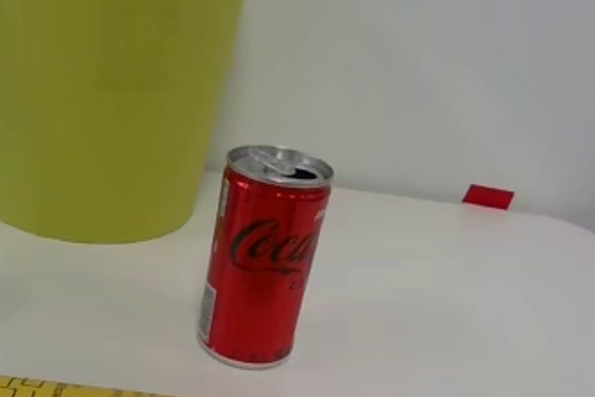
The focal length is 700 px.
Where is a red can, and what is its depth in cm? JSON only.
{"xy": [270, 219], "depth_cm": 32.0}
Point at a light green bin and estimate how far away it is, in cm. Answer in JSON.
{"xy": [100, 20], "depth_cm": 38.4}
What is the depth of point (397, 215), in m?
0.59
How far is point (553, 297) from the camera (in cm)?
49.1
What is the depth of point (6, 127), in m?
0.43
